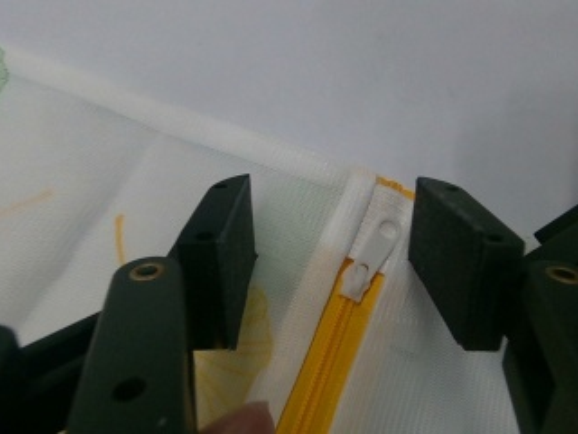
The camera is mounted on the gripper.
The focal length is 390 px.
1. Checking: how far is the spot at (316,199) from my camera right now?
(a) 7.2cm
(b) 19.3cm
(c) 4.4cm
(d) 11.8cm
d
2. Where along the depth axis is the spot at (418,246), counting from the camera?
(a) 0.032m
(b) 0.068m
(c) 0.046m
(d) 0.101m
d
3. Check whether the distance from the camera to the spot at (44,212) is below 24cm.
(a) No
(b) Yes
b
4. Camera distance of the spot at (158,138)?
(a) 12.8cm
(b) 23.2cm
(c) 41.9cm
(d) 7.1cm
a
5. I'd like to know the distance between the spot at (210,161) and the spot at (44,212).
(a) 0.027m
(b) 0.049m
b
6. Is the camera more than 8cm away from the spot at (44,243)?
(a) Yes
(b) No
a
